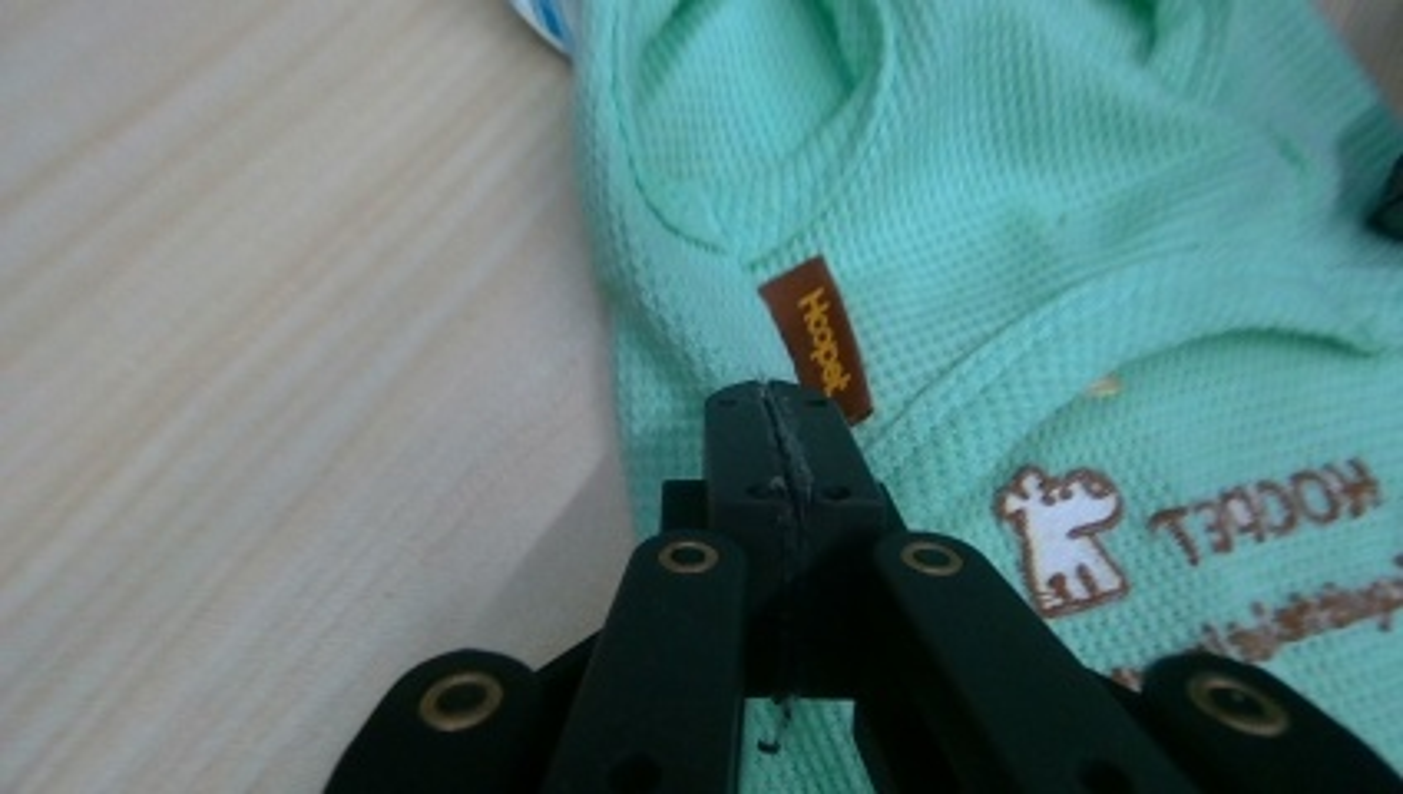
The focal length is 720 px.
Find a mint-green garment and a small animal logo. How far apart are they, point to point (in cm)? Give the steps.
Mint-green garment: pixel (1073, 173), depth ≈ 13.2 cm
Small animal logo: pixel (1060, 511), depth ≈ 10.3 cm
Offset in the image plane ≈ 6.0 cm
Depth offset = 13.2 - 10.3 = 2.9 cm
Total distance = sqrt(offset in the image plane^2 + depth offset^2) = sqrt(6.0^2 + 2.9^2) = 6.7 cm
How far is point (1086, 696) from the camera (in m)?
0.05
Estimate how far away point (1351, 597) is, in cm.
10.2
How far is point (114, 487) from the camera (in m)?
0.12
